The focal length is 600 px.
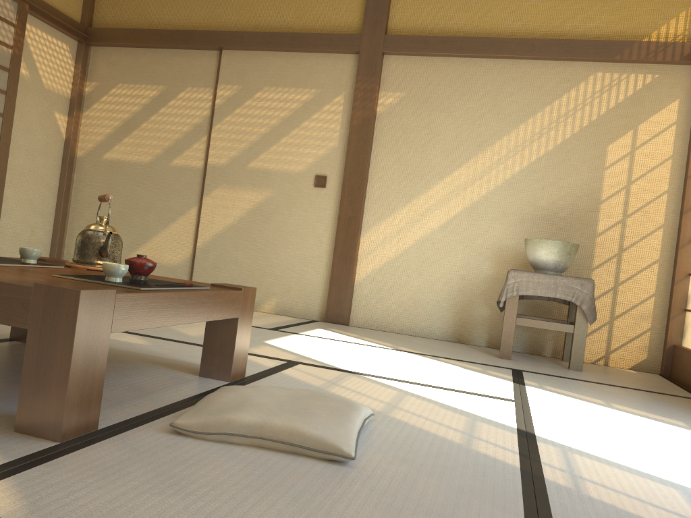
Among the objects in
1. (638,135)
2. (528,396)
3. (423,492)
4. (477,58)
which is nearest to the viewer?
(423,492)

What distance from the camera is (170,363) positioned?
240cm

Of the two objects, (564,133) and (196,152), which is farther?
(196,152)

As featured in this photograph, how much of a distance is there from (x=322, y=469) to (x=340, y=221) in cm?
353

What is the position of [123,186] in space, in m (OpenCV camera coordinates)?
(-2.04, -0.67, 5.50)

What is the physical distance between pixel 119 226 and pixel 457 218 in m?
3.06

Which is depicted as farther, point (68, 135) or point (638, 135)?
point (68, 135)

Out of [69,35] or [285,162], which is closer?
[285,162]

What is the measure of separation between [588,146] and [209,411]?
3.82m

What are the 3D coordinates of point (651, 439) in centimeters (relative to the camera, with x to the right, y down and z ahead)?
(110, 65, 215)

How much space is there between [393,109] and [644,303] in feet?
7.87

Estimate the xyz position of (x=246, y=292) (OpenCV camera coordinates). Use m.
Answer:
(-0.37, 0.12, 2.24)

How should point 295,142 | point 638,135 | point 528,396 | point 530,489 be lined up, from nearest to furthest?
point 530,489, point 528,396, point 638,135, point 295,142

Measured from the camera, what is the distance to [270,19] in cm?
516

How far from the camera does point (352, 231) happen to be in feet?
15.8

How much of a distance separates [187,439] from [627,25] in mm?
4410

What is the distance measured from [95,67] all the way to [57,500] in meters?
5.41

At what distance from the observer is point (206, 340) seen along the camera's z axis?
2.23 meters

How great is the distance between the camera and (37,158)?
528cm

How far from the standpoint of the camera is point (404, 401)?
225 centimetres

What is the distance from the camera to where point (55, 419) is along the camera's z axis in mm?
1361

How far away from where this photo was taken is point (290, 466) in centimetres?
140

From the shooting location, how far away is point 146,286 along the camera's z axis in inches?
67.5
